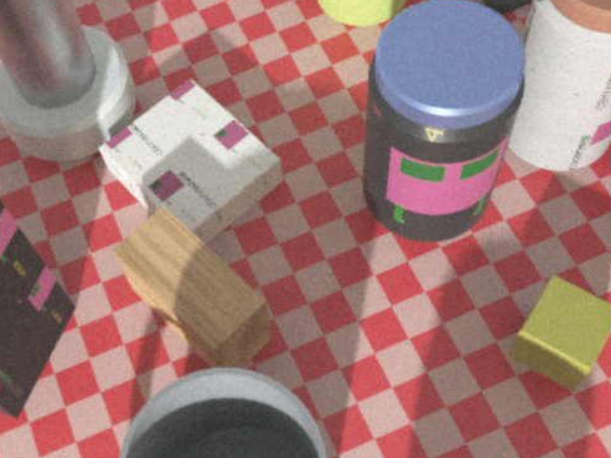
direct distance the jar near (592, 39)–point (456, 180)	92 millimetres
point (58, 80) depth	501 millimetres
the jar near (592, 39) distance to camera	423 millimetres
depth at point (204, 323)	436 millimetres
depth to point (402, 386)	473 millimetres
